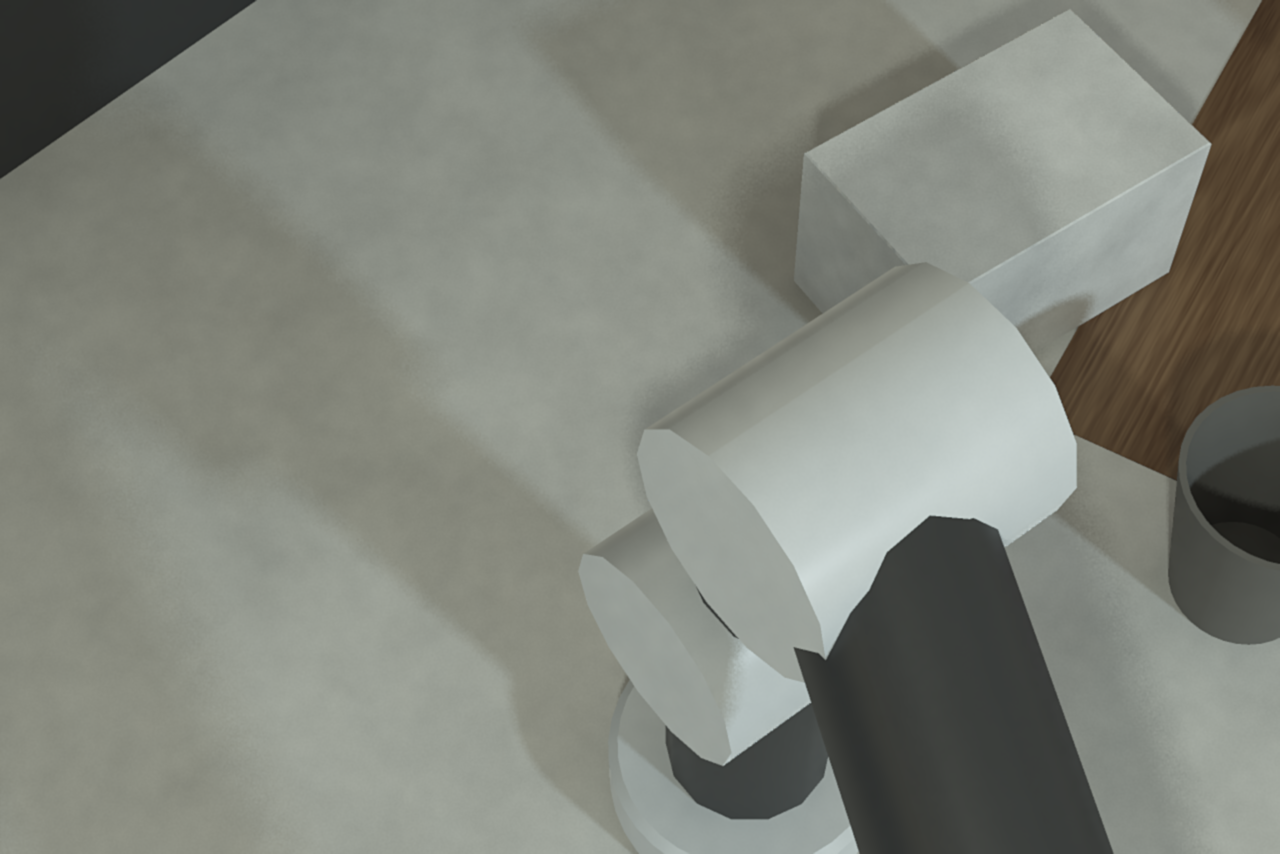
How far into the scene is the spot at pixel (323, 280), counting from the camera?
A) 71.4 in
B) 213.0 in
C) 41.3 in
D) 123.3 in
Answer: C
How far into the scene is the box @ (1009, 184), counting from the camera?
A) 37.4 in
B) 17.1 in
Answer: A
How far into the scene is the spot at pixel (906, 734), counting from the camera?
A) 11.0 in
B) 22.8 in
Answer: B
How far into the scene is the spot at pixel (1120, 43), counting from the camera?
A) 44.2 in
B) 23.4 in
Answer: A
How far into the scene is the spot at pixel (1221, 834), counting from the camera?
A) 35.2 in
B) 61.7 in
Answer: A
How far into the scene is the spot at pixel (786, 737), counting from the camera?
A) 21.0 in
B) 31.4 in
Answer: B
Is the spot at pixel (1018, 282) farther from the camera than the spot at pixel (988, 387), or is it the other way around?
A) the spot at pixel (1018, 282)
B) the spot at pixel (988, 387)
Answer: A
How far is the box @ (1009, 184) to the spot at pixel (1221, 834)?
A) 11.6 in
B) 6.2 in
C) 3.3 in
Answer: A
